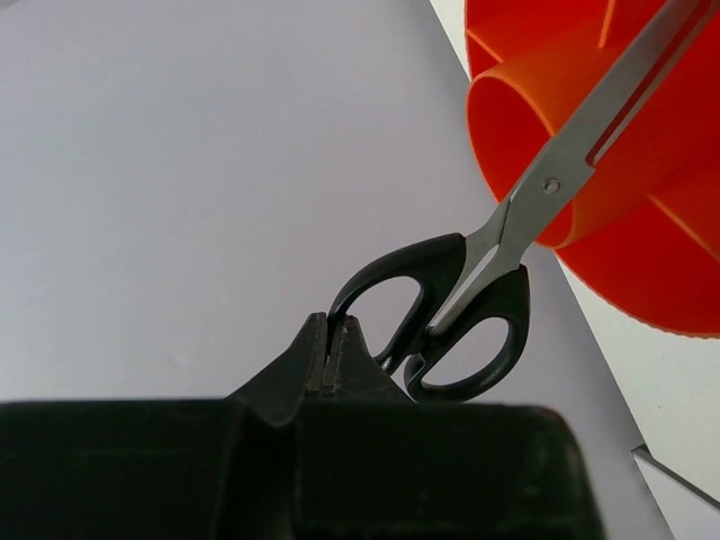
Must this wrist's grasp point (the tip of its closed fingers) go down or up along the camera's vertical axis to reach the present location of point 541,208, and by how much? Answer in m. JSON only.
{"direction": "up", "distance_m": 0.035}

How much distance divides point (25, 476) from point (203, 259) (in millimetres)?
479

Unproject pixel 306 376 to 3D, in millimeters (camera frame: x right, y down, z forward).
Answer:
(-9, 21, 91)

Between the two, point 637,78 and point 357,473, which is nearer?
point 357,473

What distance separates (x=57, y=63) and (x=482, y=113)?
52.3cm

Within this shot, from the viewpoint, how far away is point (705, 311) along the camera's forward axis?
0.484 ft

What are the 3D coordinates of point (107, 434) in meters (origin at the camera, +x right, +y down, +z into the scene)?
(-0.018, 0.012, 0.032)

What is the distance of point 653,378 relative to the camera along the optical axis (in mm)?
368

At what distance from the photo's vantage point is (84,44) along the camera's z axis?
483 millimetres

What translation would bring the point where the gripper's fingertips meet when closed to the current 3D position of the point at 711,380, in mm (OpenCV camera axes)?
(250, 56, 148)

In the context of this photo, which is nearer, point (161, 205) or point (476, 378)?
point (476, 378)

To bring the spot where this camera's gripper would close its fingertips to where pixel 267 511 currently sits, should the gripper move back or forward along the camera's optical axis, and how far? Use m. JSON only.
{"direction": "back", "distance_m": 0.104}

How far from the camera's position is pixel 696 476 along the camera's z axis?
1.236 ft

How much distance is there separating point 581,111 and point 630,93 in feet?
0.04

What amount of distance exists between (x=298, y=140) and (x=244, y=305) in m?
0.19

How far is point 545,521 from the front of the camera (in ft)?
0.09

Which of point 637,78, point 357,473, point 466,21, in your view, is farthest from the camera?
point 466,21

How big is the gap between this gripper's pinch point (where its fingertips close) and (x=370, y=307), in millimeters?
337

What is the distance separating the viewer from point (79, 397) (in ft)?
1.60

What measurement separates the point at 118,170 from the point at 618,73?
1.655 feet

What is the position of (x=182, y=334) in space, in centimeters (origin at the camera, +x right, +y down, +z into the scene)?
(-18.7, 6.7, 48.9)

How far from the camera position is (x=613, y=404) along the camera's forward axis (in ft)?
1.59

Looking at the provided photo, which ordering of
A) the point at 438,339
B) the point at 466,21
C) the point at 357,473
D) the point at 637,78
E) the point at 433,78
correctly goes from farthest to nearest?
the point at 433,78
the point at 466,21
the point at 438,339
the point at 637,78
the point at 357,473

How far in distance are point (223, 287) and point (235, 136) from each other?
0.17m

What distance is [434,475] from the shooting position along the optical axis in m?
0.03

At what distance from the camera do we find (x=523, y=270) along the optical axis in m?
0.14

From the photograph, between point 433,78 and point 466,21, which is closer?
point 466,21
